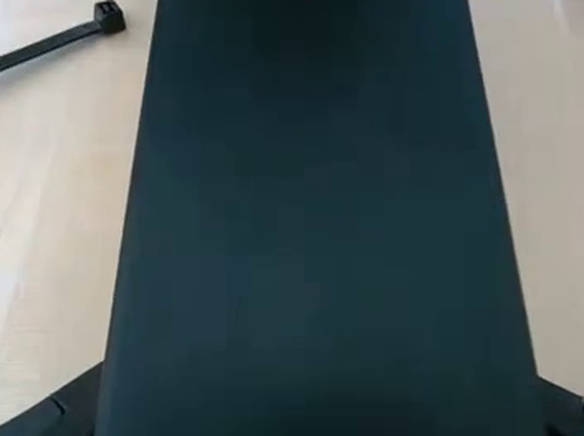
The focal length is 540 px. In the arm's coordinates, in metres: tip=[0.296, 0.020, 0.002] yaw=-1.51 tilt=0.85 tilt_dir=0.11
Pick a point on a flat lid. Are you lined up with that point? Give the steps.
Flat lid: at (311, 213)
Spot straight below the gripper: (305, 360)
Error right in the picture ~ 0.000 m
Error up in the picture ~ 0.006 m
Picture right, in the arm's axes = (cos(yaw), sin(yaw)) = (cos(-1.51), sin(-1.51)) = (0.061, -0.998)
Picture up, in the arm's axes = (-sin(yaw), cos(yaw)) = (0.998, 0.061)
Move = error right * picture right + error up * picture up = 0.000 * (0.061, -0.998) + 0.006 * (0.998, 0.061) = (0.006, 0.000) m
New position = tip + move = (0.296, 0.020) + (0.006, 0.000) = (0.302, 0.020) m
Length of the move = sqrt(0.006**2 + 0.000**2) = 0.006 m
Lined up (within 0.02 m)? 0.006 < 0.02, so yes
